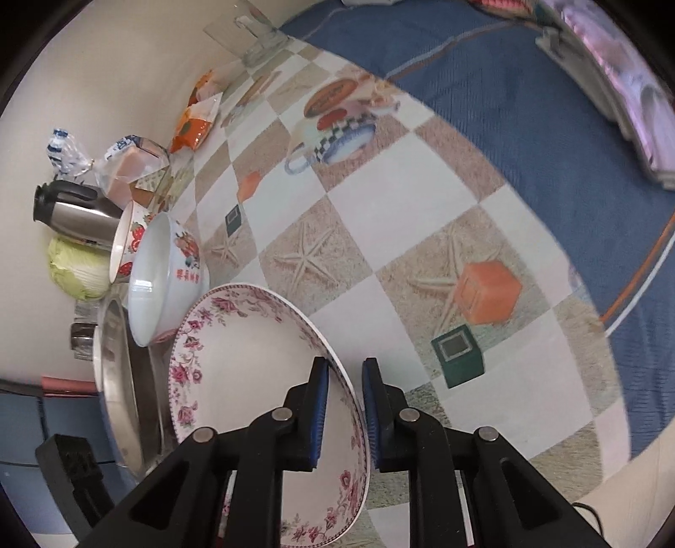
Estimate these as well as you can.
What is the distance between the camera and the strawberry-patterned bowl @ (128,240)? 22.0 cm
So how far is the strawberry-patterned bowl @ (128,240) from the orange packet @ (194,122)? 17.9 cm
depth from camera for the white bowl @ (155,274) 21.6 cm
